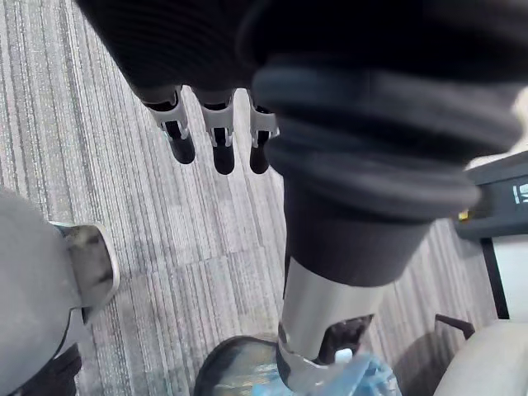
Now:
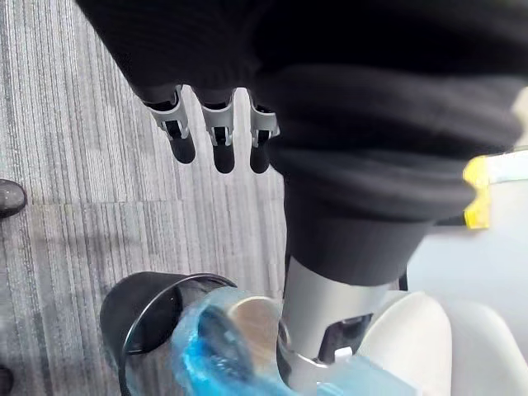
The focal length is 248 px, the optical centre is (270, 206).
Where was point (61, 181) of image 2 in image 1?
[146, 247]
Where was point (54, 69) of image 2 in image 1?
[128, 127]
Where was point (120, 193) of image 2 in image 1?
[204, 249]
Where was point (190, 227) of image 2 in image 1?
[275, 276]
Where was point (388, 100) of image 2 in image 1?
on the gripper
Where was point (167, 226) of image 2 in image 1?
[253, 279]
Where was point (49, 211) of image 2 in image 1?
[136, 284]
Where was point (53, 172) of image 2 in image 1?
[137, 238]
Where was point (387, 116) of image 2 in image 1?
on the gripper
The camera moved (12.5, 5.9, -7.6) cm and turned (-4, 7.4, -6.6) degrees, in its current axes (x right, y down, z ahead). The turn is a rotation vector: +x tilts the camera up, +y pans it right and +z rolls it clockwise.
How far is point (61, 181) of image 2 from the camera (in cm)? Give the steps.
In image 1: (146, 247)
Lens distortion: small
Without the rotation = (146, 247) rotated by (4, -7.4, 6.6) degrees = (101, 214)
Parallax in x = 101 - 61 = 40 px
Pixels from centre = 101 - 270 = -169 px
Depth = (focal length · move right - pixels from centre · move ahead) / parallax = (248 · 12.5 - (-169) · (-7.6)) / 40 = (3100 - 1284.4) / 40 = 1815.6 / 40 = 45.4 cm
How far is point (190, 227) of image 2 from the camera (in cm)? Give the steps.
In image 1: (275, 276)
Lens distortion: small
Without the rotation = (275, 276) rotated by (4, -7.4, 6.6) degrees = (236, 256)
Parallax in x = 236 - 190 = 46 px
Pixels from centre = 236 - 270 = -34 px
Depth = (focal length · move right - pixels from centre · move ahead) / parallax = (248 · 12.5 - (-34) · (-7.6)) / 46 = (3100 - 258.4) / 46 = 2841.6 / 46 = 61.8 cm
